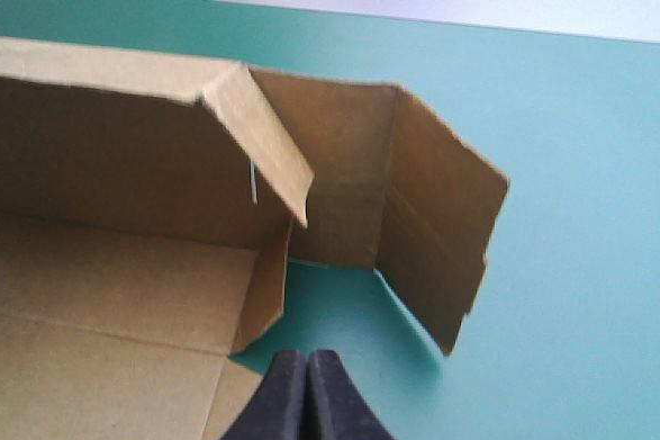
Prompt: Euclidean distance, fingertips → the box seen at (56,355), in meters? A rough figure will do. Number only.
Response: 0.34

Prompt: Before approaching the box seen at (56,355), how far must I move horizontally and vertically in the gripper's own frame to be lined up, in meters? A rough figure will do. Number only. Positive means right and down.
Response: (-0.18, 0.15)

